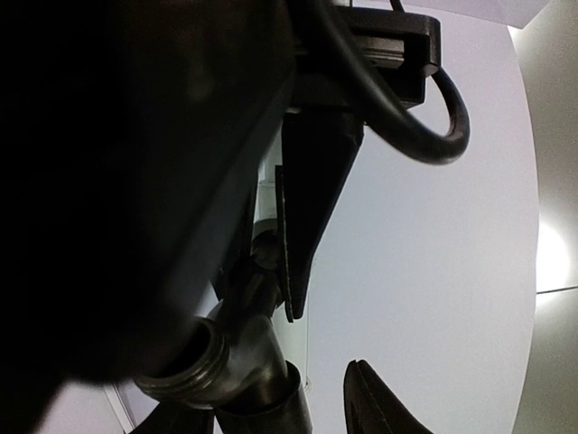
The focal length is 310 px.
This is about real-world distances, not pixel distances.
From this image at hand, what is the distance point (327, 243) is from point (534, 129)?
0.559 meters

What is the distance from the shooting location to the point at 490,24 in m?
0.537

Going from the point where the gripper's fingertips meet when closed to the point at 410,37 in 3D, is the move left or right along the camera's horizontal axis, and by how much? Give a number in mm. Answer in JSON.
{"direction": "right", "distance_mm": 31}

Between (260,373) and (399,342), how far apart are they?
0.547 m

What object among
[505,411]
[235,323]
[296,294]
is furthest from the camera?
[505,411]

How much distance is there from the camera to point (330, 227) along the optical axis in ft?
1.791

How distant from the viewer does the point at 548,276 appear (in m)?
0.545

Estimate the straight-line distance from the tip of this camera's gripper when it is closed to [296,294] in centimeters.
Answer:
2.8

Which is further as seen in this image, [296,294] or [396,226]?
[396,226]

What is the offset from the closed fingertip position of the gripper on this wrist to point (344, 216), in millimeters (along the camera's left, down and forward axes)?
(-111, -54, 452)

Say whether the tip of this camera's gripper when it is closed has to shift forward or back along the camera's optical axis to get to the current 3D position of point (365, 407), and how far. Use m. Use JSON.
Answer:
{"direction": "back", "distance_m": 0.028}

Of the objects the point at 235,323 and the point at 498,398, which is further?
the point at 498,398

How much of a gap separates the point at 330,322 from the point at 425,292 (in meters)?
0.188

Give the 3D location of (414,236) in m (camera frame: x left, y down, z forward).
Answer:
(-0.243, 0.035, 0.536)

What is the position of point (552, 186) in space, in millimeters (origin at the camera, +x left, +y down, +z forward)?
(-654, -75, 554)

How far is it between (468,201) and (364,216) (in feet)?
0.717

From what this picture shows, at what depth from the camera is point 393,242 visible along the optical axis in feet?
1.766

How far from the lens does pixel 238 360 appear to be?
0.212 ft

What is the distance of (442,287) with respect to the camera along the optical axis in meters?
0.529

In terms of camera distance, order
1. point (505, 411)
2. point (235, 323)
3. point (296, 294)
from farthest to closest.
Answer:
point (505, 411)
point (296, 294)
point (235, 323)

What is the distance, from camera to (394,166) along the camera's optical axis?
0.544m

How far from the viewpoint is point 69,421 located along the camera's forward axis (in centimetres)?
36.8

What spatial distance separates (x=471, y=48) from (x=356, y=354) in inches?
27.61

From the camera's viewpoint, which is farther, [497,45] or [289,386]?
[497,45]

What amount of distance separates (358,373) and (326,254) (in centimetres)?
46.8

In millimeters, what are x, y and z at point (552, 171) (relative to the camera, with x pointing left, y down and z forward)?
(-662, -113, 557)

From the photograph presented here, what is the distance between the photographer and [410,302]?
53.1 cm
